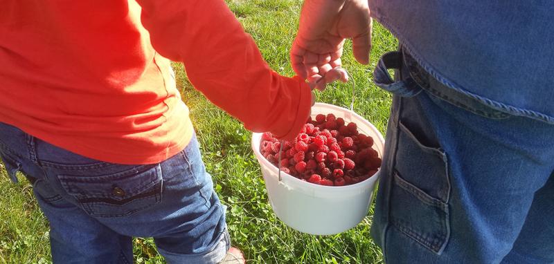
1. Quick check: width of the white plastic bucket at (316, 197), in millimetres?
216 millimetres
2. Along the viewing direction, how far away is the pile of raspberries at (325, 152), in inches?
46.1 inches
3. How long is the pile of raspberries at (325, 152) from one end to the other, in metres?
0.190 metres
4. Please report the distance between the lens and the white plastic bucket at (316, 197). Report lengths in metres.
1.118 metres
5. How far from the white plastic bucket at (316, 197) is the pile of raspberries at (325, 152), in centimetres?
8.7 centimetres
